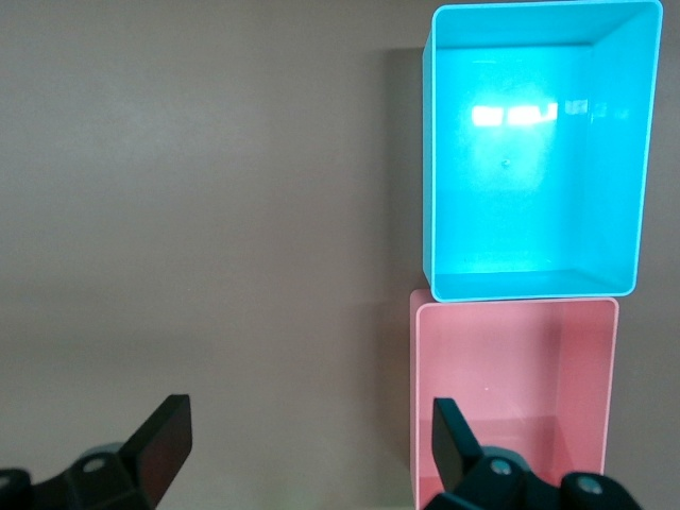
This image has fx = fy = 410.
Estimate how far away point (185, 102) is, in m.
0.532
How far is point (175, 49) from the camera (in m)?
0.521
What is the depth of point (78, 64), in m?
0.524
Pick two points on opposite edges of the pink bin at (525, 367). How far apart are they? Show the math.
Physical span ≈ 25.2 cm
Edge pixels: (411, 399), (609, 399)
Span in the image = 609 - 411 = 198 px
